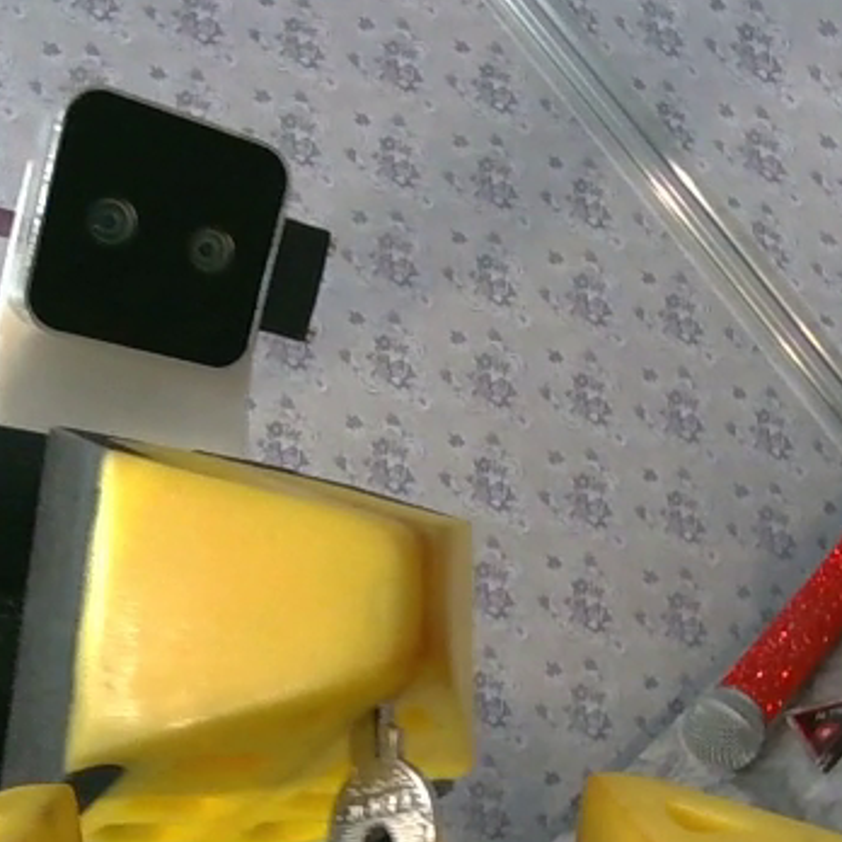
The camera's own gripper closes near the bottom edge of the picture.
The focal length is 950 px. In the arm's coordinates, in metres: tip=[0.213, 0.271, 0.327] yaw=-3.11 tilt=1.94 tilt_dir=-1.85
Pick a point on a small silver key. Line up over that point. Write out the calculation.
Small silver key: pixel (381, 821)
Spot straight below the gripper: (330, 825)
Gap right in the picture ≈ 0.004 m
Gap up in the picture ≈ 0.000 m
Picture right, in the arm's axes = (cos(yaw), sin(yaw)) = (cos(-3.11), sin(-3.11)) = (-1.000, -0.032)
Picture up, in the arm's axes = (-sin(yaw), cos(yaw)) = (0.032, -1.000)
Move = gap right * picture right + gap up * picture up = 0.004 * (-1.000, -0.032) + 0.000 * (0.032, -1.000) = (-0.004, 0.000) m
Target = tip + move = (0.213, 0.271) + (-0.004, 0.000) = (0.209, 0.271) m
Length of the move = sqrt((-0.004)^2 + 0.000^2) = 0.004 m
Lined up already (within 0.02 m)? 0.004 < 0.02, so yes
